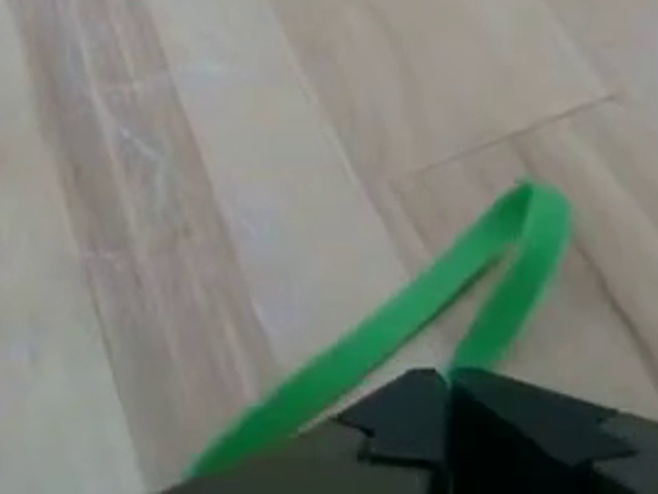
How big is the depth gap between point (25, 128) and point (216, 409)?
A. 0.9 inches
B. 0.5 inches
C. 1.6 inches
A
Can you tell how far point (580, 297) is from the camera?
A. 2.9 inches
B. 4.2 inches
B
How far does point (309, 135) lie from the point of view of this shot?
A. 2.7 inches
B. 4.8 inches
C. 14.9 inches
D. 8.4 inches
B
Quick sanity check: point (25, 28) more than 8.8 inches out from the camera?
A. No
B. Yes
A
